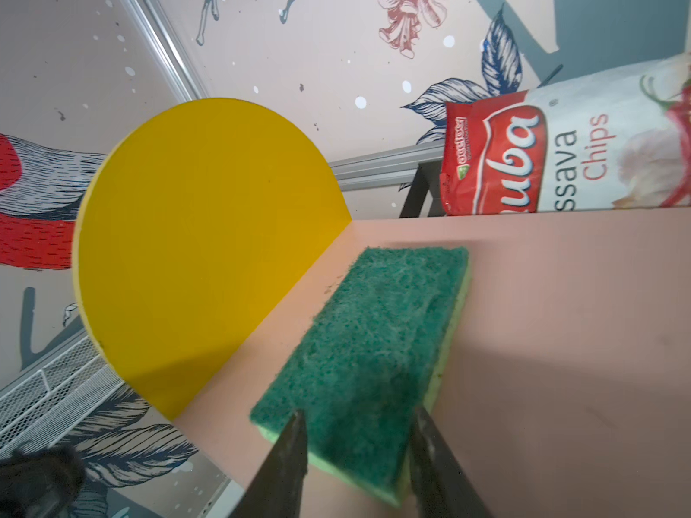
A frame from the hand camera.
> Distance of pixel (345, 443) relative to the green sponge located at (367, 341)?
about 0.040 meters
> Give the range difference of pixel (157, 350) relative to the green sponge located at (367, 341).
about 0.029 meters
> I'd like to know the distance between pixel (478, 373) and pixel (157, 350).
about 0.162 meters
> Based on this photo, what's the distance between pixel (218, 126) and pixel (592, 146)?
about 0.255 meters
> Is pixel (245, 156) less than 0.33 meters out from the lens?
yes
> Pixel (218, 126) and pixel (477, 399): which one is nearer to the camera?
pixel (477, 399)
